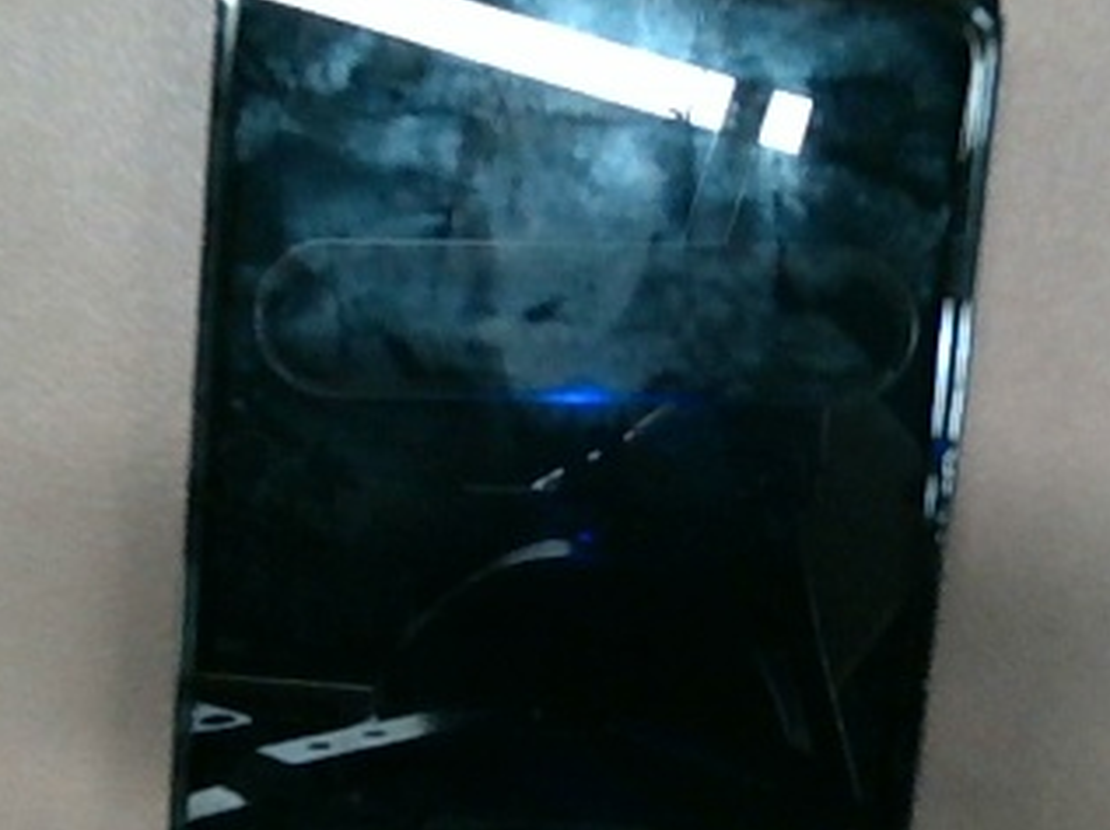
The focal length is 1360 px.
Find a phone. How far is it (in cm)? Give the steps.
Pixel: (576, 586)
Endpoints: (185, 602), (930, 647)
Size in the image = sqrt((930 - 185)**2 + (647 - 602)**2) = 746 px
Actual size ~ 6.9 cm
Depth = focal length * actual size / size in the image = 1360 * 6.9 / 746 = 12.6 cm
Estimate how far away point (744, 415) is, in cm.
12.3
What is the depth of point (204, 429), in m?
0.124
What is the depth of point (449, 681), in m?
0.126
